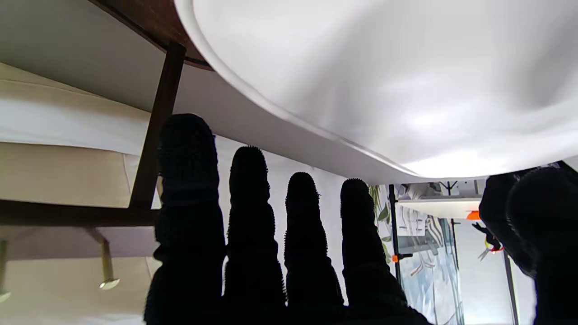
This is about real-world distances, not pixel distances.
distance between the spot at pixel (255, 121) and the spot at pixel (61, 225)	27.8cm
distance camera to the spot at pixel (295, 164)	62.2cm
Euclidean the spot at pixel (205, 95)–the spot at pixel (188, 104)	4.7cm
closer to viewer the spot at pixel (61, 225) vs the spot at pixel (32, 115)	The spot at pixel (61, 225)
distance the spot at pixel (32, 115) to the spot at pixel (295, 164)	46.3cm
